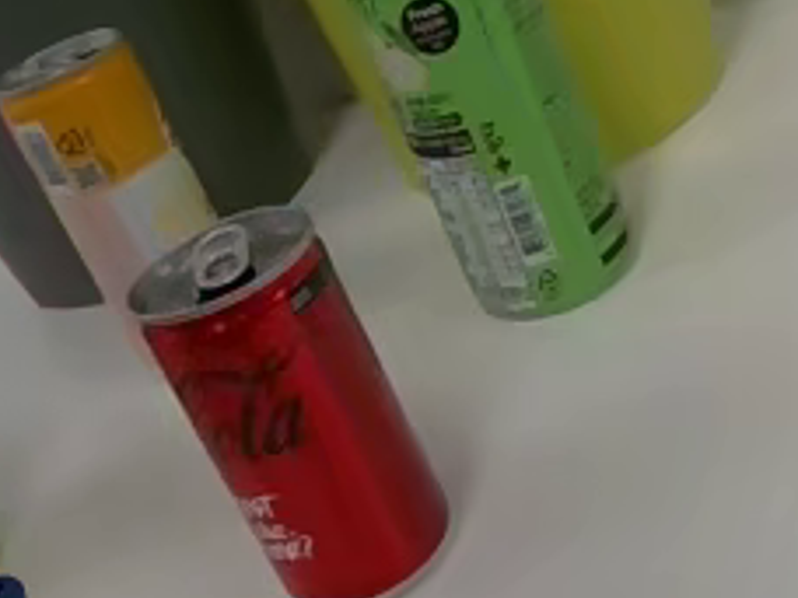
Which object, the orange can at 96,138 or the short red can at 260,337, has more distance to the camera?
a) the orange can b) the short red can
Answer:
a
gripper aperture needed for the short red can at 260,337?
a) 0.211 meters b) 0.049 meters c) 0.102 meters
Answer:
b
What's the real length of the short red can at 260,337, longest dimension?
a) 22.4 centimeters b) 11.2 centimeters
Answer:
b
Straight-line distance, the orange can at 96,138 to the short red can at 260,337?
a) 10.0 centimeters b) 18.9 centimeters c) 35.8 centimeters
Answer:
b
